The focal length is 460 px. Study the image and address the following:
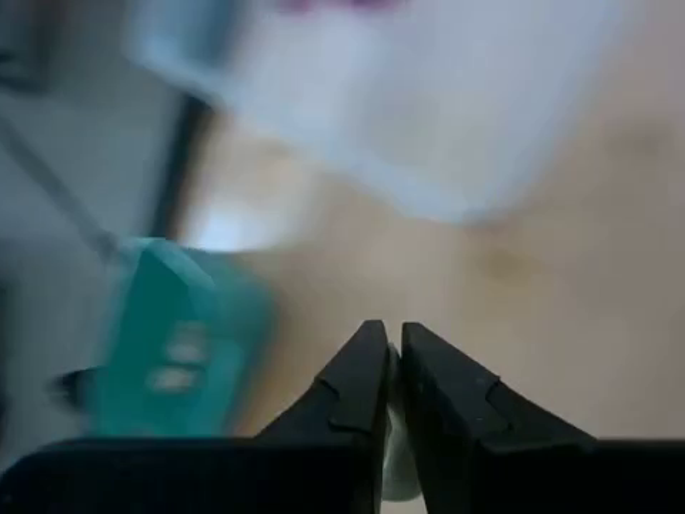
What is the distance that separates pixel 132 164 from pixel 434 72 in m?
2.019

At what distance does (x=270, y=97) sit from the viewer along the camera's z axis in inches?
12.50

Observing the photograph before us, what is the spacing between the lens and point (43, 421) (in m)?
2.552

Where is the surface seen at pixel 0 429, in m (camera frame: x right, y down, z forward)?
(-1.992, 1.003, 2.698)

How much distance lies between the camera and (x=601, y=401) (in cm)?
20.0

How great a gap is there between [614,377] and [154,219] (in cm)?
34.0

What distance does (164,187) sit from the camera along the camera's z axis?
374mm

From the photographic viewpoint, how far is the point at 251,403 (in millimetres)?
331

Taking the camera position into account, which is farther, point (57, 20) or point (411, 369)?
point (57, 20)

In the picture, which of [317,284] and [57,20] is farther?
[57,20]

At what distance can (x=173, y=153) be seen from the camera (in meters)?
0.368

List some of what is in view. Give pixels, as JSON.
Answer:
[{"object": "small pale trinket", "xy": [391, 460]}]

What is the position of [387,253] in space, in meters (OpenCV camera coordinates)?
(0.026, -0.002, 0.264)

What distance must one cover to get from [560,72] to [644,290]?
0.104 m

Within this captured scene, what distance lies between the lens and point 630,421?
19.3 cm

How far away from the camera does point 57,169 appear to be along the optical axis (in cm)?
243.0

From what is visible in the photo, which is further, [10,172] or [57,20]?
[10,172]
